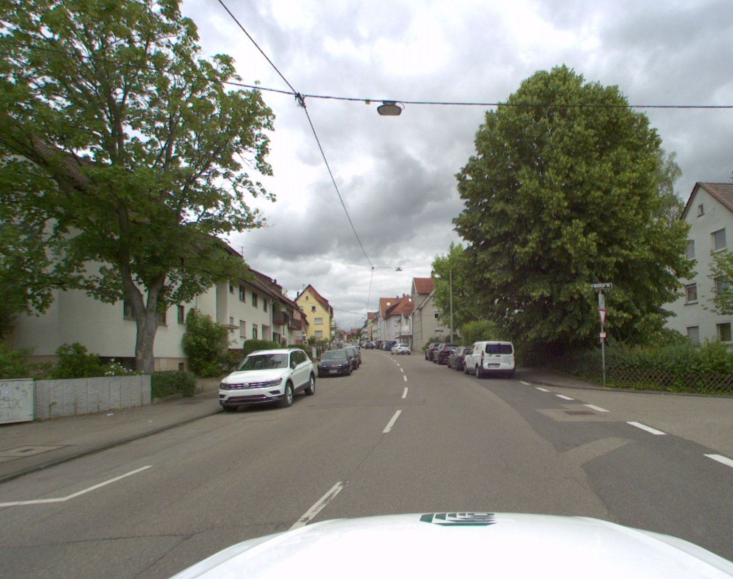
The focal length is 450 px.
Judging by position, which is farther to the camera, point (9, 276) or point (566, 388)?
point (566, 388)

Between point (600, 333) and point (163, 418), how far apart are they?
15.2m

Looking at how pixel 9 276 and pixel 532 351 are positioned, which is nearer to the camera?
pixel 9 276

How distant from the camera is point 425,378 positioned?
20.8 m

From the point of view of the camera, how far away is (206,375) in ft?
91.1

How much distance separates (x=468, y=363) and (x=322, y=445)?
1703 centimetres

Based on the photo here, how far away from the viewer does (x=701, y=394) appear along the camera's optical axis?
1419cm

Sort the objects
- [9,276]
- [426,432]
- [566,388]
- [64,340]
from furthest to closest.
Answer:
1. [64,340]
2. [566,388]
3. [9,276]
4. [426,432]

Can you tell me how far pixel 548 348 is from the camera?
23190 mm

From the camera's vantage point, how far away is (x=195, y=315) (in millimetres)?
29285

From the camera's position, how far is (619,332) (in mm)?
20615

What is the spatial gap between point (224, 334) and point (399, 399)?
58.8 feet

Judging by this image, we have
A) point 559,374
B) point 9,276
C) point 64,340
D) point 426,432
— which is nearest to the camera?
point 426,432

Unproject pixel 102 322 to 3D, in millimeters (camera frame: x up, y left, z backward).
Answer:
(-1415, 10045, -20098)

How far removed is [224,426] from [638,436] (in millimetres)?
8595

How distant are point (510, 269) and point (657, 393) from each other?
886cm

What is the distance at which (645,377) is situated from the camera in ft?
51.6

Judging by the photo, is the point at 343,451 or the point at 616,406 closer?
the point at 343,451

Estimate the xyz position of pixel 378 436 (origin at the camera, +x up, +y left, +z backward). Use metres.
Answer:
(-2.48, -0.24, -7.64)

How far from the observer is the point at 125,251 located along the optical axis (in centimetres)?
1551

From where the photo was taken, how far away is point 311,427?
9.21 meters

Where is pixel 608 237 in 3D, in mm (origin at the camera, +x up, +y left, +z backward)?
(2354, -10771, -18907)

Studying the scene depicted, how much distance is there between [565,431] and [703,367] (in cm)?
1158
